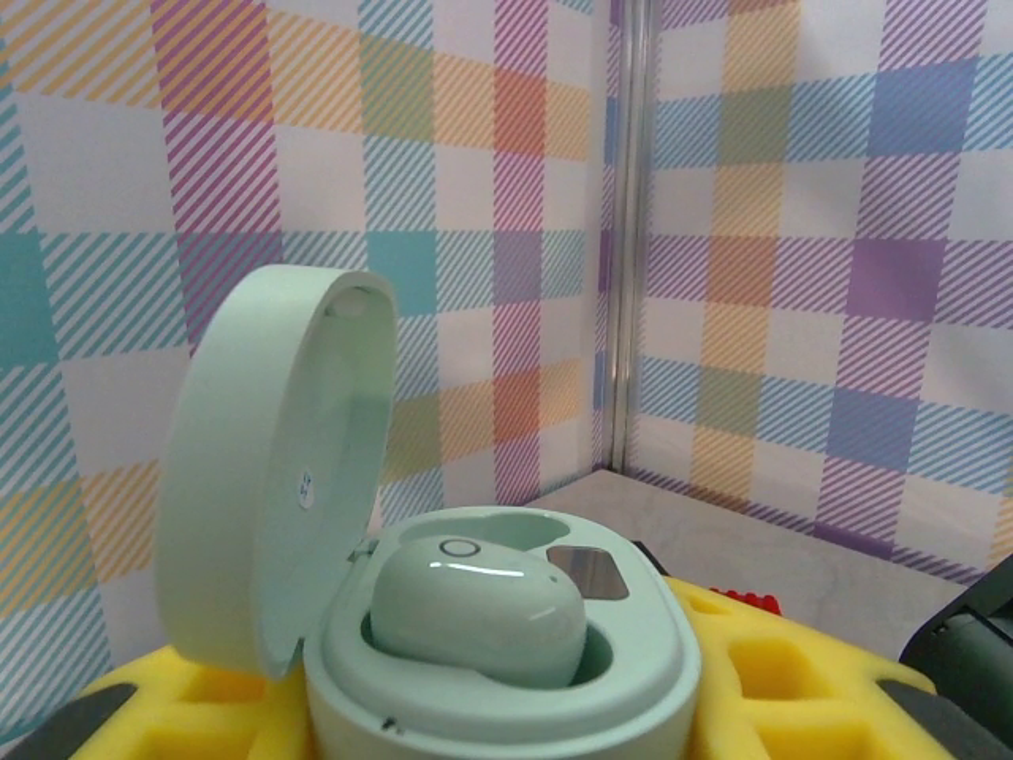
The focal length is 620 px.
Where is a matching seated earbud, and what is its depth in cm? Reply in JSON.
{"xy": [486, 608], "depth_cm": 6.1}
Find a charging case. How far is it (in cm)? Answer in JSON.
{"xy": [279, 379], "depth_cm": 4.9}
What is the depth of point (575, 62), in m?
0.774
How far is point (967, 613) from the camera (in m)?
0.196
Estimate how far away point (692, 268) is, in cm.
85.2
